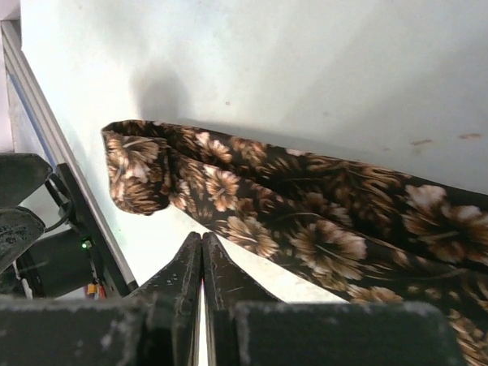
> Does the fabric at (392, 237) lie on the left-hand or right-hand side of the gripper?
right
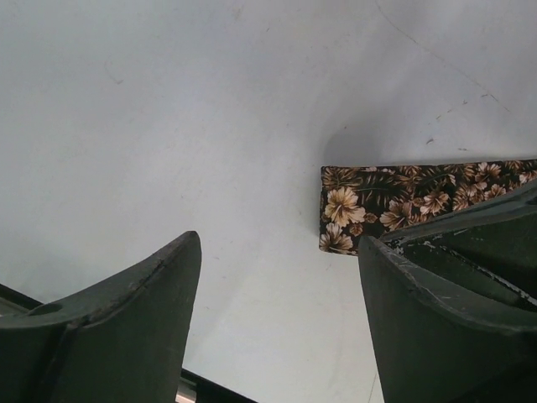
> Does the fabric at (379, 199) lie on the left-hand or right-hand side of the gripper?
right
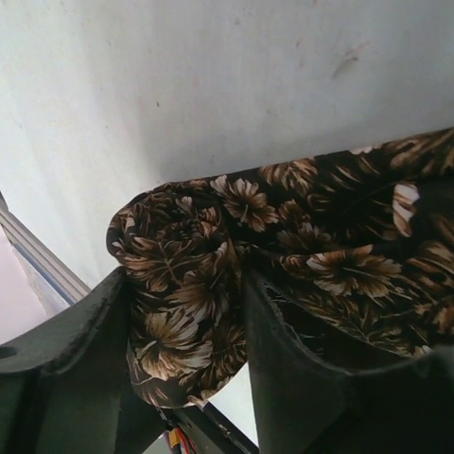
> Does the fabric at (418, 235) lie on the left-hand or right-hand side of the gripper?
right
